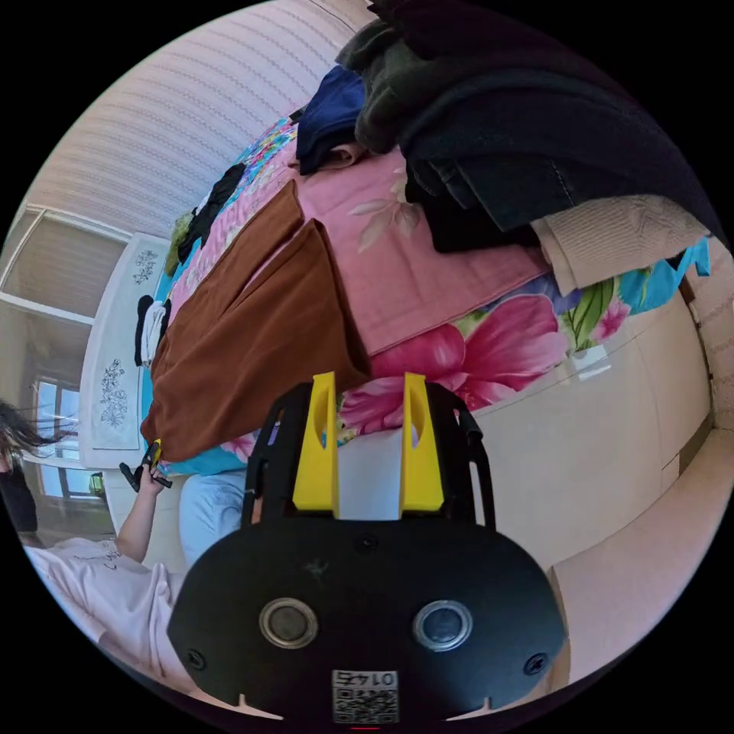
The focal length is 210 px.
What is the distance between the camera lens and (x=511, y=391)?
17.3 cm

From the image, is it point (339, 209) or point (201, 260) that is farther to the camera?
point (201, 260)

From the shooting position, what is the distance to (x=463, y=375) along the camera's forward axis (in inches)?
7.47

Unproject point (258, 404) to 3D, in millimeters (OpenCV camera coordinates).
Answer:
(-148, 38, 260)

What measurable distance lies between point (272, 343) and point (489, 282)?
0.24 metres

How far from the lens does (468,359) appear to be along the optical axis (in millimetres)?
180

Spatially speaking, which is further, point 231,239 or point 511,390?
point 231,239

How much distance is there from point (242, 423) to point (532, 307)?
1.237 ft

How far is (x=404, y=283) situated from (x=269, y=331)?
0.17 m

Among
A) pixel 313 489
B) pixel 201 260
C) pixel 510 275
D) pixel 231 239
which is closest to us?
pixel 313 489

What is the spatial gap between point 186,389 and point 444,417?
0.50m

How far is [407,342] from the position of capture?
18.9cm

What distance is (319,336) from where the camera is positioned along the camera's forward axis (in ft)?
0.72

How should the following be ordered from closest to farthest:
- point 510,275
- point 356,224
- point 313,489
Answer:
point 313,489
point 510,275
point 356,224

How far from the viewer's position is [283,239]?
10.56 inches

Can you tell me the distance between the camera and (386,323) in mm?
193

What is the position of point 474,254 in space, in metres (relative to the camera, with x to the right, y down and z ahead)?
(0.091, -0.105, 0.157)

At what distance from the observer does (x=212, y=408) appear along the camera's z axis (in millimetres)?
315

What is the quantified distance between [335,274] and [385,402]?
149 millimetres

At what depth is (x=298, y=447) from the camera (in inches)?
2.96

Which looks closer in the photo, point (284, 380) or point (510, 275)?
point (510, 275)

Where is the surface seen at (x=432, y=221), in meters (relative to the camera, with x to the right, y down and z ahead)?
(0.058, -0.143, 0.164)
